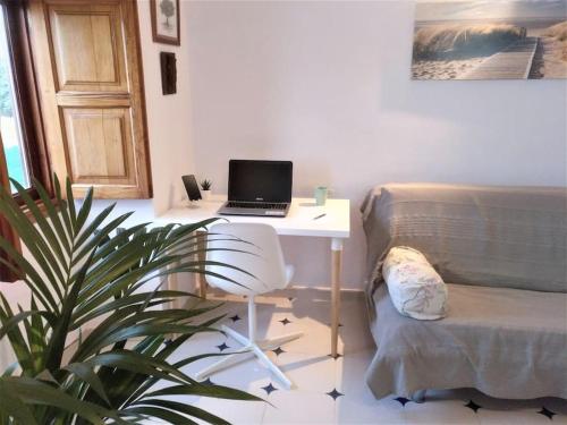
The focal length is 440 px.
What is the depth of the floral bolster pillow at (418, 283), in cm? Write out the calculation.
Edges: (415, 248), (415, 319)
Real size ≈ 31.7 cm
Size in pixels = 319 - 248 = 71 px
Depth = focal length * real size / size in pixels = 440 * 31.7 / 71 = 196.5 cm
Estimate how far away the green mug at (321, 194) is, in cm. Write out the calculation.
Edges: (321, 186), (321, 205)
Real size ≈ 11.7 cm
Size in pixels = 205 - 186 = 19 px
Depth = focal length * real size / size in pixels = 440 * 11.7 / 19 = 270.9 cm
